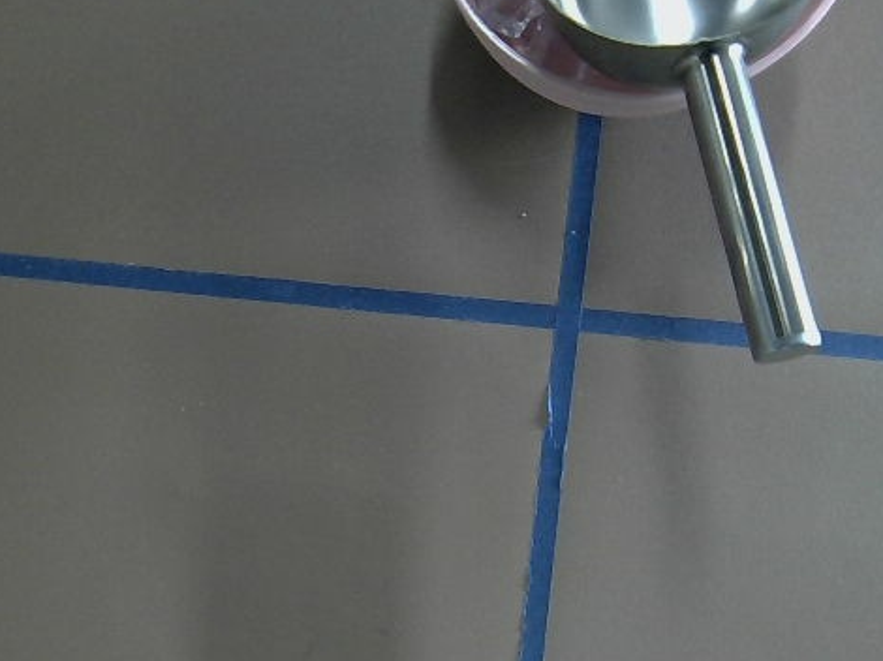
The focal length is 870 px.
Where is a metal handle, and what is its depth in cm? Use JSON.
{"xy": [767, 275], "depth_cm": 24.4}
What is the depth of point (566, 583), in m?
0.357
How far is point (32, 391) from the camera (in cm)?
37.3
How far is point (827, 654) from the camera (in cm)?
35.0
